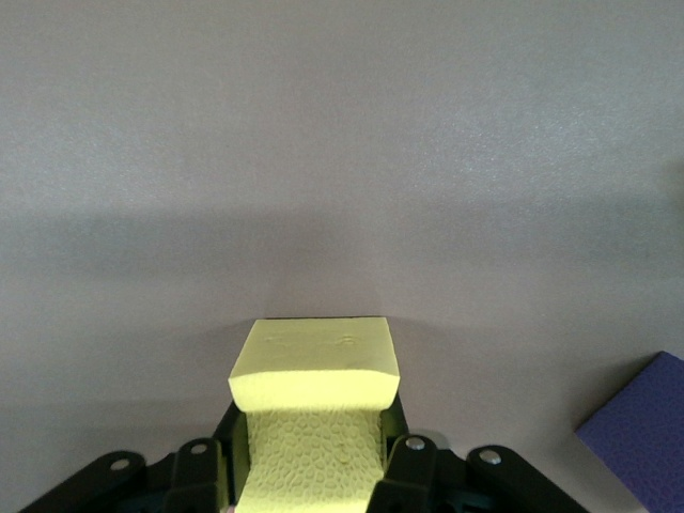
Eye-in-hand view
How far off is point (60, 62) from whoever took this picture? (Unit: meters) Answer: 0.182 meters.
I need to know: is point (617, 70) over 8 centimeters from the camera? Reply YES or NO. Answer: YES.
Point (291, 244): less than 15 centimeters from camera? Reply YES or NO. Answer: NO.
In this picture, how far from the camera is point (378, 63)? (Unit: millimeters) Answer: 182 millimeters.
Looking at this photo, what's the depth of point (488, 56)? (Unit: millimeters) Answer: 181 millimeters.
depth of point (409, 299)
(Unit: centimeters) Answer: 19.7 centimeters.
